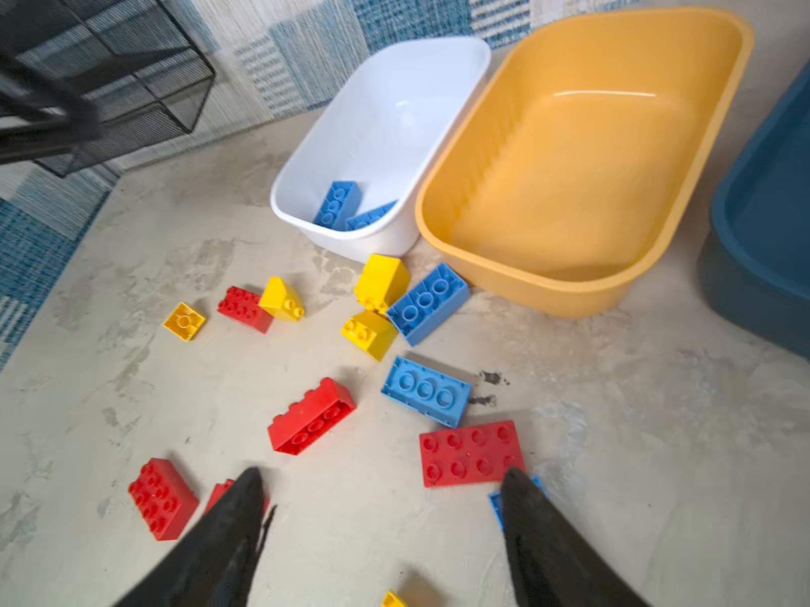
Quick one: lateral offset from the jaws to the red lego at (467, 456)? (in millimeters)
56 mm right
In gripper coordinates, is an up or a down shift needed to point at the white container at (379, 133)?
up
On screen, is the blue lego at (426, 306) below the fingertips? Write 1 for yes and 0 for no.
0
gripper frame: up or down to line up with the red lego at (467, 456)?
down
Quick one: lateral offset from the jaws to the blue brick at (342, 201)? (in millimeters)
39 mm left
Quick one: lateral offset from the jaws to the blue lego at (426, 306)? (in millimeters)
38 mm right
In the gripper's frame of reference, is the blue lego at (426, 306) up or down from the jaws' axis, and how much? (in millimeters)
41 mm down
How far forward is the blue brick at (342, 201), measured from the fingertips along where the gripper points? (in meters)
0.320 m
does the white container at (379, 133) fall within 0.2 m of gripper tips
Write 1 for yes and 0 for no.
0
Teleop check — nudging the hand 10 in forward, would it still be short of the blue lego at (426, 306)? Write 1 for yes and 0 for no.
0
